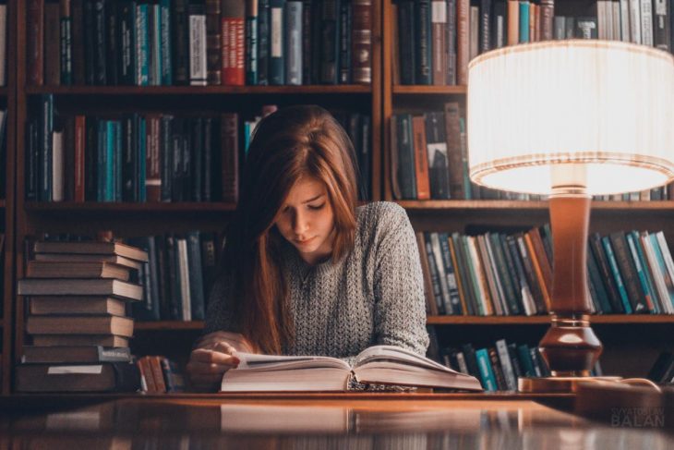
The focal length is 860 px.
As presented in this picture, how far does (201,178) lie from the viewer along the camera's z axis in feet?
7.72

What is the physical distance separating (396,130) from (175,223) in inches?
29.3

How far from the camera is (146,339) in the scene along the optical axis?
99.9 inches

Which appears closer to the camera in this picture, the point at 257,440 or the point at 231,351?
the point at 257,440

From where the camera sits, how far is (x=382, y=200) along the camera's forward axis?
2.33 meters

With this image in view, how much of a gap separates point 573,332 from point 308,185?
0.62 meters

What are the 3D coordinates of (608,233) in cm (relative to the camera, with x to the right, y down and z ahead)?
(81, 2, 255)

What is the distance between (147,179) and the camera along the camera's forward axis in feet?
7.68

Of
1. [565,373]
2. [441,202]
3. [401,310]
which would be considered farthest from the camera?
[441,202]

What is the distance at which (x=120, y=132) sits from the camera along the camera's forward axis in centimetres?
236

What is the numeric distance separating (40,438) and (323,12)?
6.37 feet

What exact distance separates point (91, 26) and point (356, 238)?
41.2 inches

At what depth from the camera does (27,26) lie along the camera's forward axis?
236cm

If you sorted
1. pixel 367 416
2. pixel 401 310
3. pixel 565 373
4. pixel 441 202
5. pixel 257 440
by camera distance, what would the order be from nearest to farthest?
pixel 257 440 → pixel 367 416 → pixel 565 373 → pixel 401 310 → pixel 441 202

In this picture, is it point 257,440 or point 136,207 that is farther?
point 136,207

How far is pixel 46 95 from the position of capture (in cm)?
235

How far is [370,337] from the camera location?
5.97ft

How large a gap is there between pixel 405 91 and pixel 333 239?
0.67m

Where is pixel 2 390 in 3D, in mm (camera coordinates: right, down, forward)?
(-885, 437, 2268)

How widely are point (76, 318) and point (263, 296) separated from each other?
37 centimetres

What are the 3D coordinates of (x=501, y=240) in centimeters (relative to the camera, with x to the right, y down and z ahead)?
(44, 4, 231)

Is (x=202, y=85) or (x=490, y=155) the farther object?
(x=202, y=85)

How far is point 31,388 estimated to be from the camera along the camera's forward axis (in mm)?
1646
